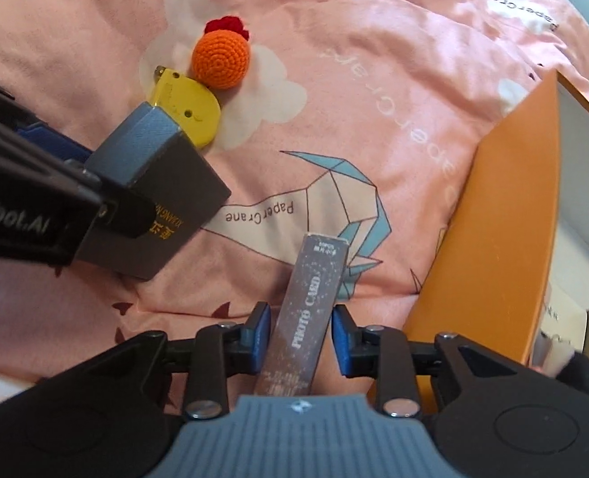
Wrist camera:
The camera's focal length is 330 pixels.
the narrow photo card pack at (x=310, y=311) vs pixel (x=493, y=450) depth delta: 10 centimeters
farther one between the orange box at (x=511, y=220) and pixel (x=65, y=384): the orange box at (x=511, y=220)
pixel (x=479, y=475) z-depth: 4 centimeters
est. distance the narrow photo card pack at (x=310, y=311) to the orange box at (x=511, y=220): 11 centimeters
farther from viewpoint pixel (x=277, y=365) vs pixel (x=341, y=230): pixel (x=341, y=230)
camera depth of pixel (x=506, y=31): 40 centimeters
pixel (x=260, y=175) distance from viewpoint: 21 centimeters
